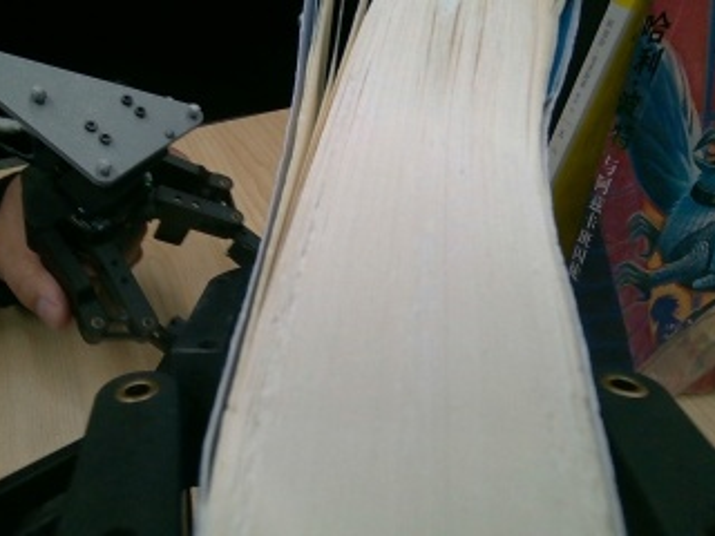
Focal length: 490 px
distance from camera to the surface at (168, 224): 0.27 meters.
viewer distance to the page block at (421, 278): 0.08 meters.
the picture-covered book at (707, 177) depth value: 0.27 meters.
